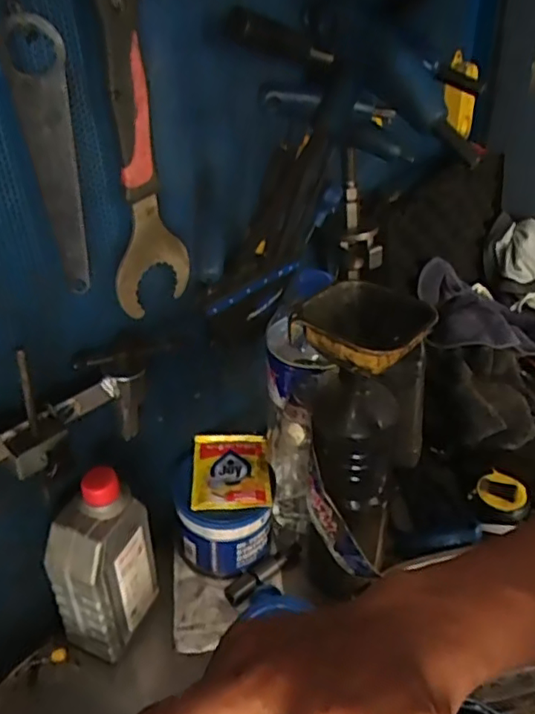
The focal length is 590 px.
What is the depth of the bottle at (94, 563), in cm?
52.2
